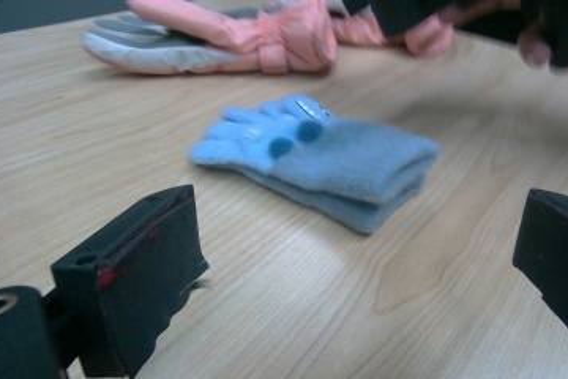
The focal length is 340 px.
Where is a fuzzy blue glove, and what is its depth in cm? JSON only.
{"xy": [346, 165], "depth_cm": 16.8}
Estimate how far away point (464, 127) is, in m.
0.25
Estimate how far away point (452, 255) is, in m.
0.16
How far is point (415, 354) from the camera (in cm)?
12.6
